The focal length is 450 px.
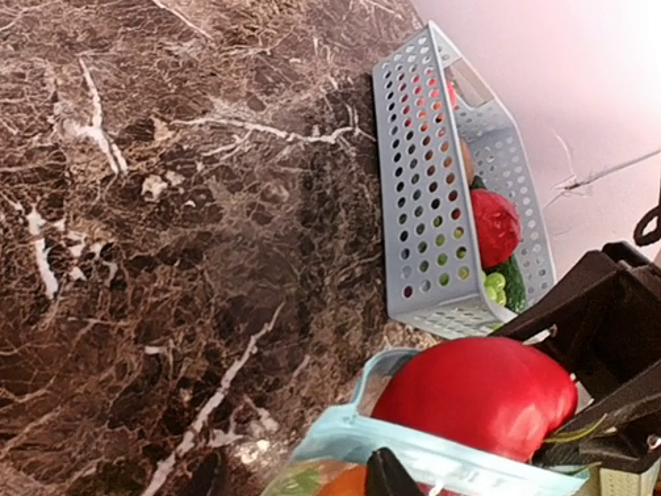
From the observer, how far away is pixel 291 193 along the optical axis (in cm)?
29.3

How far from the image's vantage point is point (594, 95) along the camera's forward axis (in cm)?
63.5

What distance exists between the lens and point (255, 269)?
0.251 metres

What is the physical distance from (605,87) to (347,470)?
2.471 feet

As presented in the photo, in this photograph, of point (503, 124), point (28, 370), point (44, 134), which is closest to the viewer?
point (28, 370)

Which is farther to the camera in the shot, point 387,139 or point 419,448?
point 387,139

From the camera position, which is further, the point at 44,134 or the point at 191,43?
the point at 191,43

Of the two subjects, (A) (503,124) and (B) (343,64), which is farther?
(A) (503,124)

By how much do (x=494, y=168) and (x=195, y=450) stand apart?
18.26 inches

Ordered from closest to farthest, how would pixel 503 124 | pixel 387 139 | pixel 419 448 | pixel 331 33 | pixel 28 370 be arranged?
1. pixel 419 448
2. pixel 28 370
3. pixel 387 139
4. pixel 331 33
5. pixel 503 124

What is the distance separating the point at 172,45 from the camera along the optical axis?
0.828 feet

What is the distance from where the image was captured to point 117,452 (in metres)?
0.161

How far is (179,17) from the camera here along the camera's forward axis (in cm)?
26.4

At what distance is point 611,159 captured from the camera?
2.158 ft

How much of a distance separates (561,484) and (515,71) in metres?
0.730

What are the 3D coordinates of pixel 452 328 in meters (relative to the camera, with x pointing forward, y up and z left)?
(0.343, -0.063, -0.096)

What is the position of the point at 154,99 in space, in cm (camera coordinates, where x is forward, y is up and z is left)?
(23.1, 8.4, 9.9)

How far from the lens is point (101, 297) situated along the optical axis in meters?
0.179

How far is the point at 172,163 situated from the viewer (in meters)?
0.229

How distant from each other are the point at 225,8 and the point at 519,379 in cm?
31.5

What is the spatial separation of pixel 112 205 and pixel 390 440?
16.2cm

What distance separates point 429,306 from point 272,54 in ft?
0.730

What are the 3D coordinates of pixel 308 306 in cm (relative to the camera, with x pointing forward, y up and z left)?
(27.3, -3.6, 1.3)
